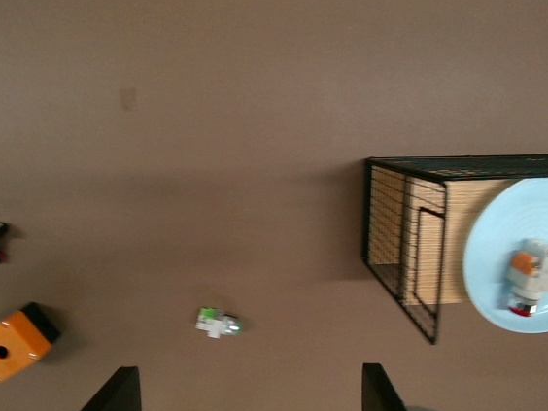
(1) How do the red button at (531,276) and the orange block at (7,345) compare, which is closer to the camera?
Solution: the red button
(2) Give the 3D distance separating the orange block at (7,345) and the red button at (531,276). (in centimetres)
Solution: 67.0 centimetres
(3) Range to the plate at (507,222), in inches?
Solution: 15.7 inches
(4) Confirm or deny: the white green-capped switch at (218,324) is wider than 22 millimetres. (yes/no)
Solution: yes
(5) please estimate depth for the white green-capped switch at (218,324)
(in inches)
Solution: 22.1 inches
